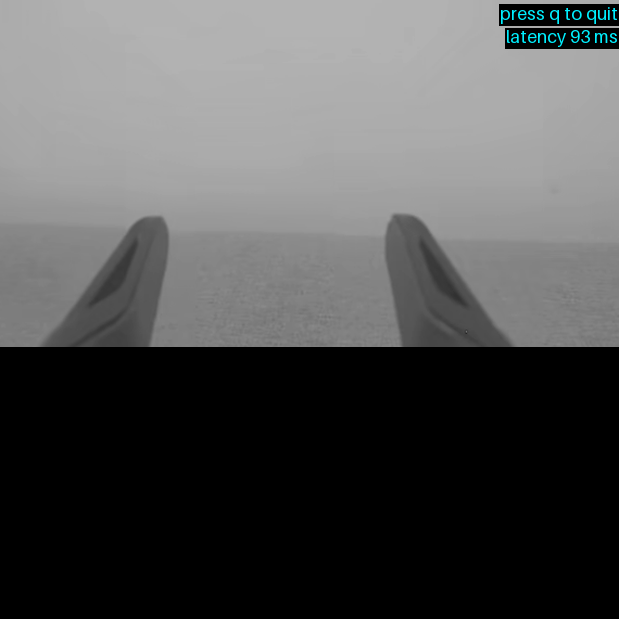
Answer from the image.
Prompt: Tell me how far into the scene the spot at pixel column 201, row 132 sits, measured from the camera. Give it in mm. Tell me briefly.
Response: It's roughly 562 millimeters from the lens.

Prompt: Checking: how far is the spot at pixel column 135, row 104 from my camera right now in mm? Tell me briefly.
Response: Around 553 millimeters.

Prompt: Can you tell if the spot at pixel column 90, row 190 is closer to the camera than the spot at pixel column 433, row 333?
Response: Nope.

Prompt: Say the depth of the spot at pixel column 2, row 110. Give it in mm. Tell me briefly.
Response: Roughly 572 millimeters from the viewpoint.

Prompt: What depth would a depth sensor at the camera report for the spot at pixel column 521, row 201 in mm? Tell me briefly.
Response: It's 568 millimeters away.

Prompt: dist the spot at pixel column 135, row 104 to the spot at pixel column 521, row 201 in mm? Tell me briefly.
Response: Estimated: 410 millimeters.

